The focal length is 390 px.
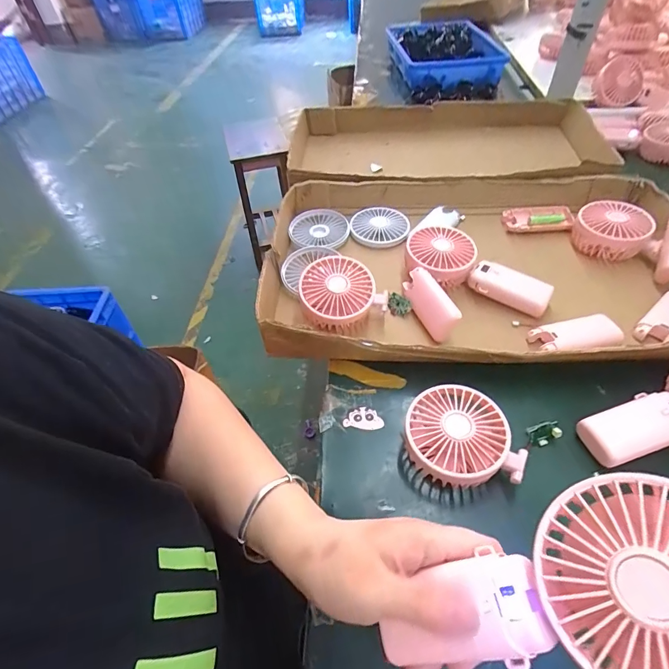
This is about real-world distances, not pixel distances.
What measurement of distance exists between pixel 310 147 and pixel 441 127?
0.878ft

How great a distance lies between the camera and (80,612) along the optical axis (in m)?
0.170

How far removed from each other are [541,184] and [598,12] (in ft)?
1.216

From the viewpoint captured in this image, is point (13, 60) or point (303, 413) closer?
point (303, 413)

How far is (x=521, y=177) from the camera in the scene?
0.590 m

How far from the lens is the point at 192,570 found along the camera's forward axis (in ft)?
0.735

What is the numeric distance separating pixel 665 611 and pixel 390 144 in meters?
0.807

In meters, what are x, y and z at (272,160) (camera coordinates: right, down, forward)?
(-0.211, -0.600, 1.366)

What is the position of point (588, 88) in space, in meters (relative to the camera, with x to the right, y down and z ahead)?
(0.537, -0.519, 0.826)

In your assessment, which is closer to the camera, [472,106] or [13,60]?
[472,106]

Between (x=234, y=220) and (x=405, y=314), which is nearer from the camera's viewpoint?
(x=405, y=314)

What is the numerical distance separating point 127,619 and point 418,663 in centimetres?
15.5

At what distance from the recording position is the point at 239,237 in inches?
67.86

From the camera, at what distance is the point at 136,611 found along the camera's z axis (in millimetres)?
188

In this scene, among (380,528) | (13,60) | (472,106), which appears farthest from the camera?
(13,60)

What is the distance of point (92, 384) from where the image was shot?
0.684 feet

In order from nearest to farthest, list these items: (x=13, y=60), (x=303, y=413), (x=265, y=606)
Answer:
(x=265, y=606)
(x=303, y=413)
(x=13, y=60)

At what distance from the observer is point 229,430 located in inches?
12.76

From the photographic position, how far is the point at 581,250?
53.3 cm

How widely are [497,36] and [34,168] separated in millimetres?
2218

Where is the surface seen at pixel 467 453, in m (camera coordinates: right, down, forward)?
(0.112, 0.101, 0.331)

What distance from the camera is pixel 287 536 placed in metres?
0.254

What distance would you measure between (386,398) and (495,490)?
13.2cm
